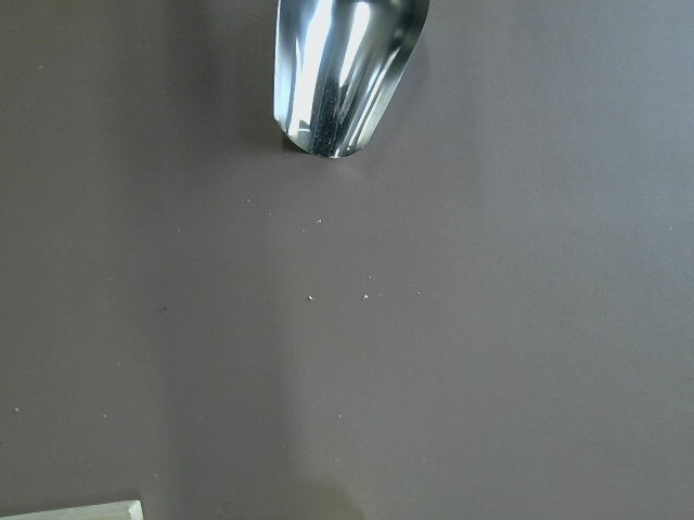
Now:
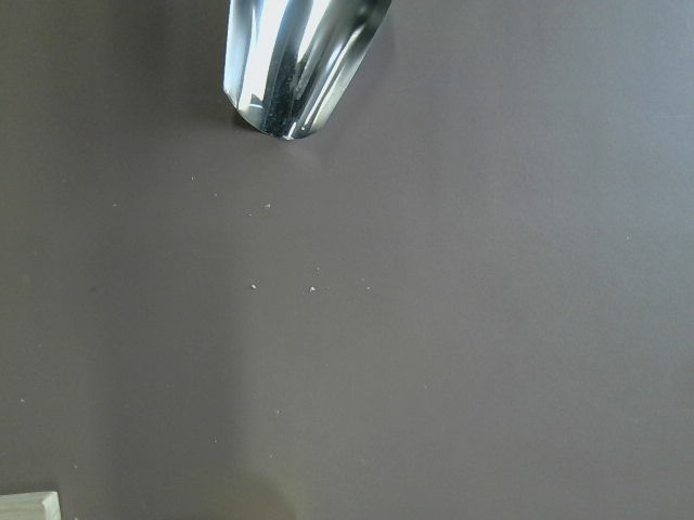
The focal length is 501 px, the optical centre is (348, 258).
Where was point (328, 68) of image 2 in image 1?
[368, 90]
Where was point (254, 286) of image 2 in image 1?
[310, 297]
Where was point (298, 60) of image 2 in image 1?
[340, 85]
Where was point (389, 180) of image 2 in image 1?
[432, 189]
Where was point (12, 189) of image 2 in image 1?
[87, 222]
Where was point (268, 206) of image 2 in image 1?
[319, 221]
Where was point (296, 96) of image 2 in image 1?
[340, 119]
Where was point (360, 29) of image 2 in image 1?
[396, 51]
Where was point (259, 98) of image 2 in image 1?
[307, 122]
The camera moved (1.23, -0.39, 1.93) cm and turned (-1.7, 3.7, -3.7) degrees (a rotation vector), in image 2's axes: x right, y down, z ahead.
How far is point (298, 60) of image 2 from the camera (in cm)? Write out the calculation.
Match in image 1: (340, 85)
Lens distortion: small
With the camera's turn undone = (340, 85) rotated by (1.7, -3.7, 3.7) degrees = (319, 67)
Disparity in x = 319 - 298 = 21 px
Pixels from centre = 319 - 348 = -29 px
Depth = (focal length * move right - pixels from centre * move ahead) / disparity = (501 * 1.23 - (-29) * 1.93) / 21 = (616.23 - (-55.97)) / 21 = 672.2 / 21 = 32.0 cm
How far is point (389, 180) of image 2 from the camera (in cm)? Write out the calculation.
Match in image 1: (432, 189)
Lens distortion: small
With the camera's turn undone = (432, 189) rotated by (1.7, -3.7, 3.7) degrees = (404, 179)
Disparity in x = 404 - 389 = 15 px
Pixels from centre = 404 - 348 = 56 px
Depth = (focal length * move right - pixels from centre * move ahead) / disparity = (501 * 1.23 - 56 * 1.93) / 15 = (616.23 - 108.08) / 15 = 508.15 / 15 = 33.9 cm
